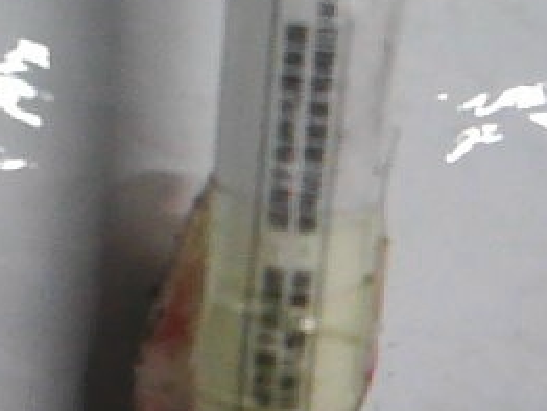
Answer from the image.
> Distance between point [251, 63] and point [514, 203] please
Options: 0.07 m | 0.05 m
0.07 m
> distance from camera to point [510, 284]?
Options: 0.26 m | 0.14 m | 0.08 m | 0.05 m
0.14 m
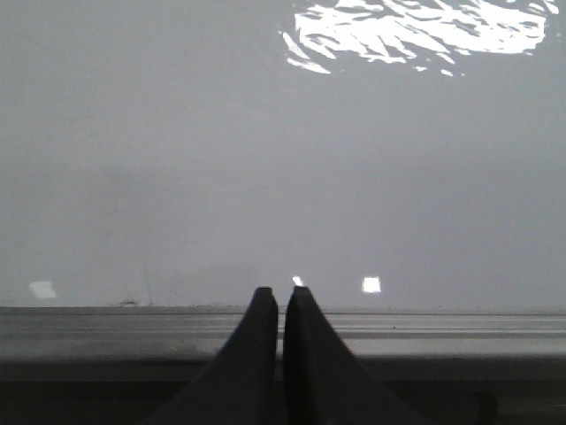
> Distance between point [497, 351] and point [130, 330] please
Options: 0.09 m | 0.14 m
0.14 m
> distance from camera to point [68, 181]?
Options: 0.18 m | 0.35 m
0.18 m
